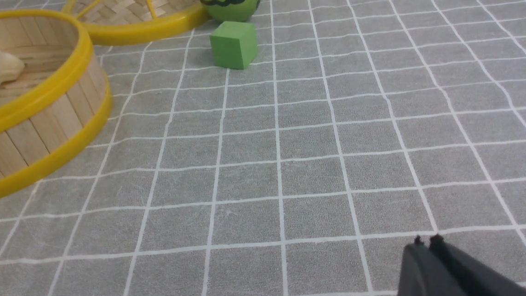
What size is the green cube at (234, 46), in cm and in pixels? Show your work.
Actual size ≈ 4.9 cm
Edge pixels: (234, 21), (234, 68)
Size in pixels = 68 − 21 = 47 px
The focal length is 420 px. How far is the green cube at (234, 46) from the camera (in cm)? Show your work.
Depth = focal length × actual size / size in pixels = 420 × 4.9 / 47 = 43.8 cm
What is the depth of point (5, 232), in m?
0.31
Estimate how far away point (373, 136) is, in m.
0.34
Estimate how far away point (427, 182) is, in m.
0.30
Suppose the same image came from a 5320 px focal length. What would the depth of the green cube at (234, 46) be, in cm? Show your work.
Depth = focal length × actual size / size in pixels = 5320 × 4.9 / 47 = 554.6 cm
